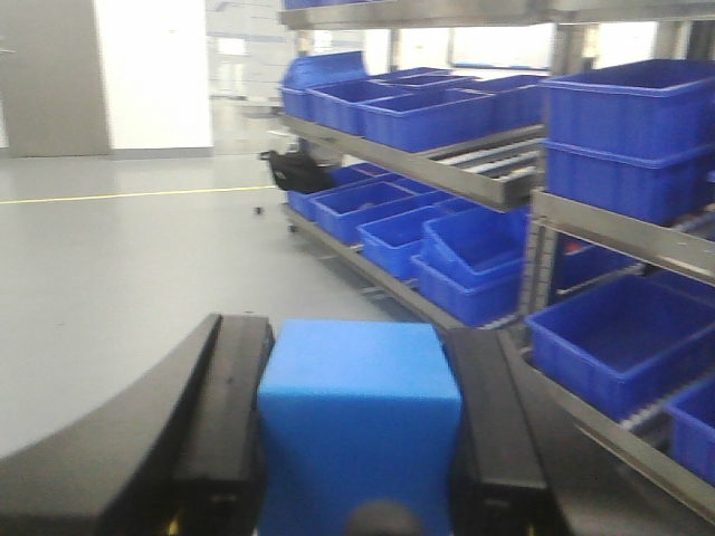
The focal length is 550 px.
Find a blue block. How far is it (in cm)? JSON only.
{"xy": [361, 402], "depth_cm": 8.8}
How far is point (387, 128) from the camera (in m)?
2.023
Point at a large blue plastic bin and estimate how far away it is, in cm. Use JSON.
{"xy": [627, 341], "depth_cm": 161.5}
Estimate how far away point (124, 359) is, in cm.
232.4
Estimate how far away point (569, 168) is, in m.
1.268
